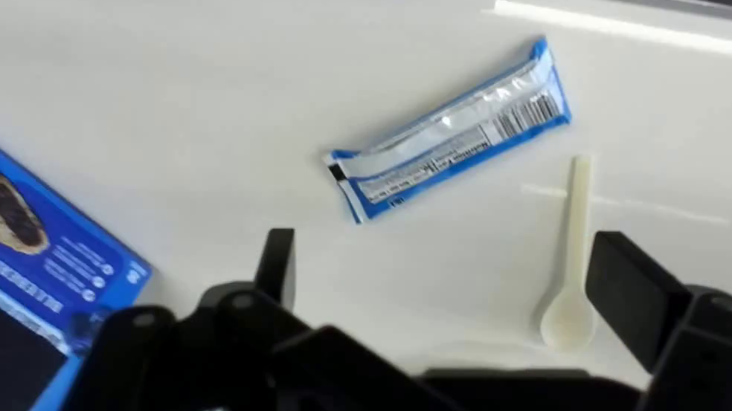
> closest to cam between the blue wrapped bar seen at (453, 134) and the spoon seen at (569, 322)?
It looks like the blue wrapped bar is nearer.
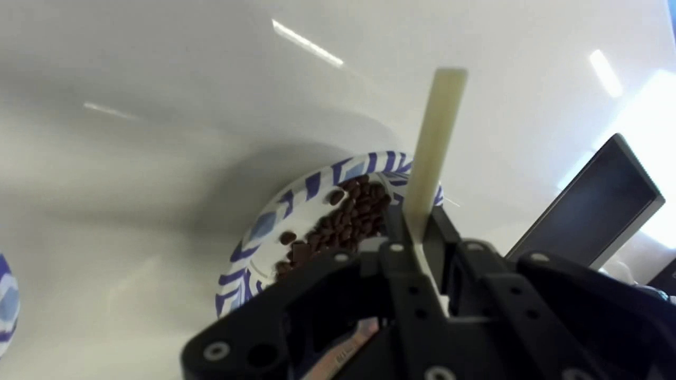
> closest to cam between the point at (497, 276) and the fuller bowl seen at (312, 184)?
It looks like the point at (497, 276) is nearer.
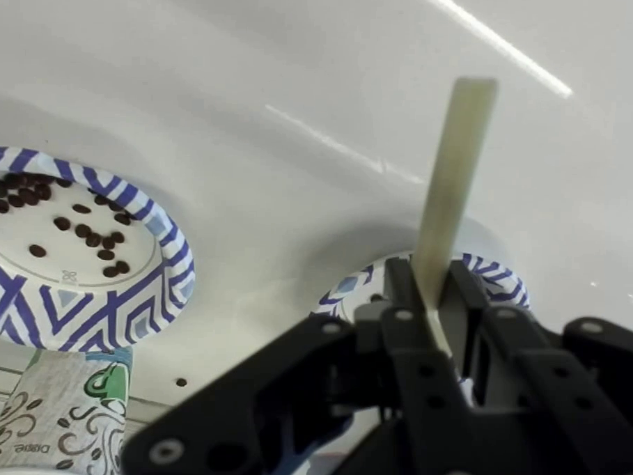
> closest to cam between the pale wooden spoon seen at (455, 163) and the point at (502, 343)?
It looks like the point at (502, 343) is nearer.
